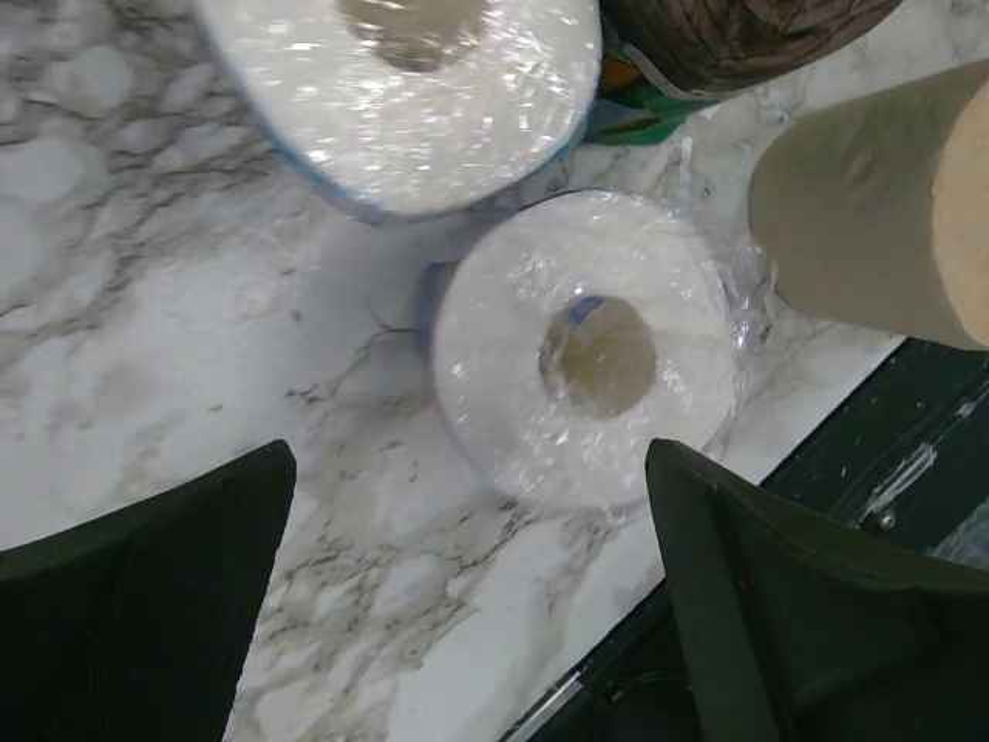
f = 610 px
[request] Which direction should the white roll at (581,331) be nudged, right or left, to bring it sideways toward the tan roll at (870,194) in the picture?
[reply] Right
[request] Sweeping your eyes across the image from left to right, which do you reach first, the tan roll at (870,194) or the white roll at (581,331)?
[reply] The white roll
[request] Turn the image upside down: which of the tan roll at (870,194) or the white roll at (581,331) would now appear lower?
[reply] The tan roll
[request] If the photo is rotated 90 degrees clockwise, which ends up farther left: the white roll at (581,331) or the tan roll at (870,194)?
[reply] The white roll
